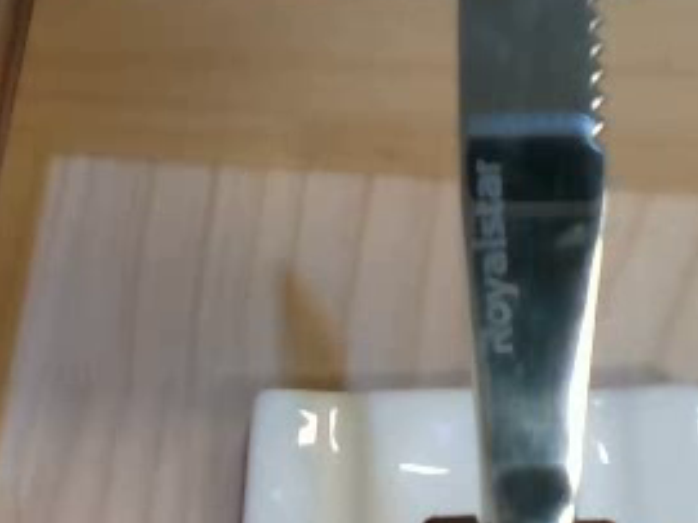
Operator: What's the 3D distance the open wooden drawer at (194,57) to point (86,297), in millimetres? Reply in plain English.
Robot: About 76 mm.
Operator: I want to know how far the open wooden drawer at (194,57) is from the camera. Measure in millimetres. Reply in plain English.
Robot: Around 357 mm.
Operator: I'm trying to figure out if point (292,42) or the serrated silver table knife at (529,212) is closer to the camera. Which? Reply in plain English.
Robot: The serrated silver table knife at (529,212) is closest.
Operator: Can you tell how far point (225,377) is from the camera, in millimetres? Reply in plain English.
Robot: 385 mm from the camera.
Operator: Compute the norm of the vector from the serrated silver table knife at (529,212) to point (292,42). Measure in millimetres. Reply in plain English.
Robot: It comes to 184 mm.
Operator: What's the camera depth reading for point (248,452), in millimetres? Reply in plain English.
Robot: Its depth is about 363 mm.
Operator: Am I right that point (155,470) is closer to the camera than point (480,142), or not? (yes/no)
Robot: No.
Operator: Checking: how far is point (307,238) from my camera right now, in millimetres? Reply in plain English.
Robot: I'd say 398 mm.
